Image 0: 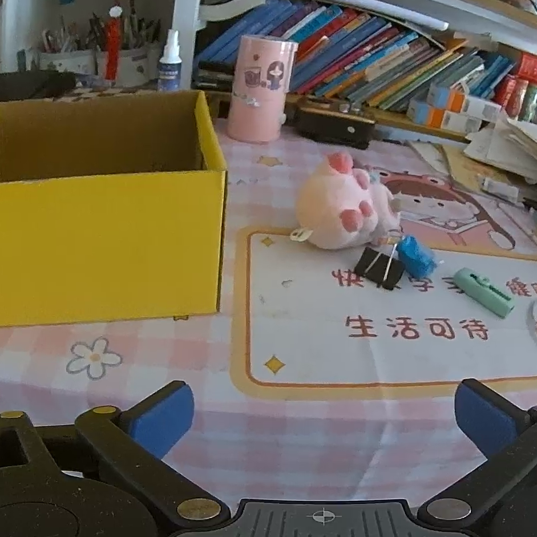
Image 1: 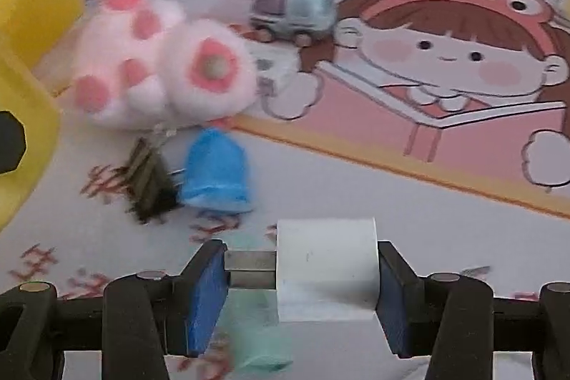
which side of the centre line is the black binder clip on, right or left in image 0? right
